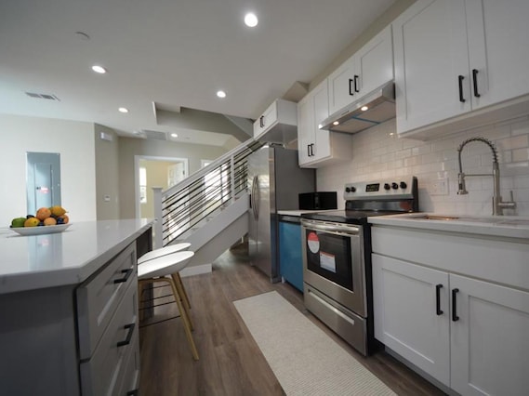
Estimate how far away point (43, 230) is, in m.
1.097
